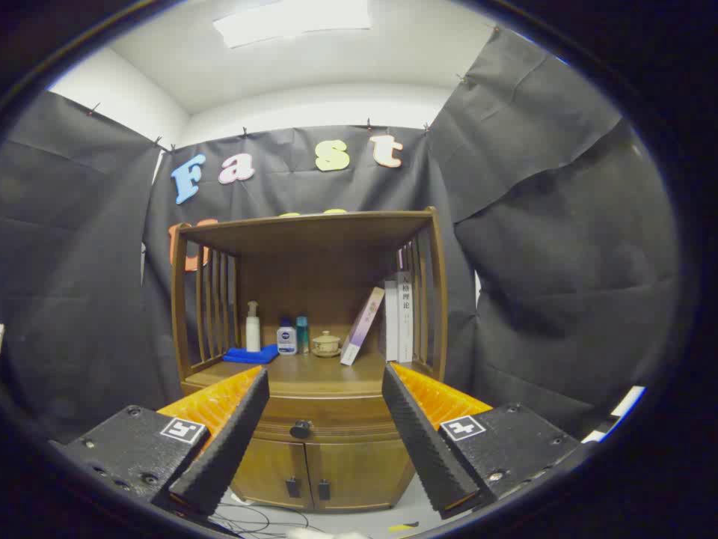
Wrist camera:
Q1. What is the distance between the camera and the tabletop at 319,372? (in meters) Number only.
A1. 0.536

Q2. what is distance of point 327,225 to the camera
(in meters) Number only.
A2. 0.500

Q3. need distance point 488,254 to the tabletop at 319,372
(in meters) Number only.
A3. 0.872

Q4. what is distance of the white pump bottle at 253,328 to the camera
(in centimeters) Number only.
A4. 68.6

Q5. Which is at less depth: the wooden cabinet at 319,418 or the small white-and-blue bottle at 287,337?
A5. wooden cabinet

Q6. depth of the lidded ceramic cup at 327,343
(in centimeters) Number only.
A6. 67.4

